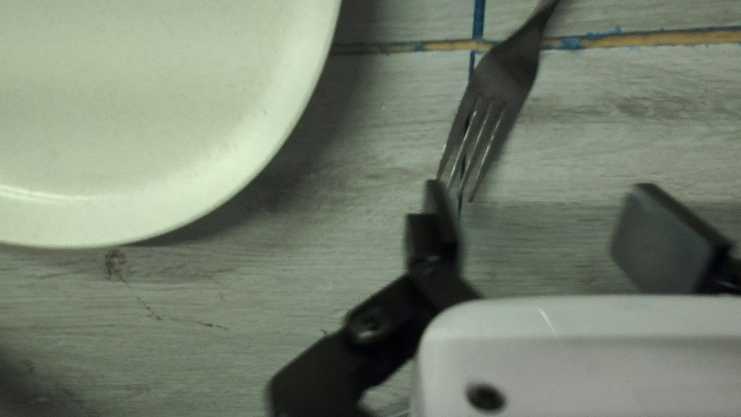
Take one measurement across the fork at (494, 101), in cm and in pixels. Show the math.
Physical span ≈ 2.5 cm
Edges: (466, 88), (518, 112)
Apparent span = √((518 − 466)² + (112 − 88)²) = 57 px
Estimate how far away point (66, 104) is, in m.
0.173
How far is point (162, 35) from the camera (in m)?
0.158
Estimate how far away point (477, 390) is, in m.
0.068
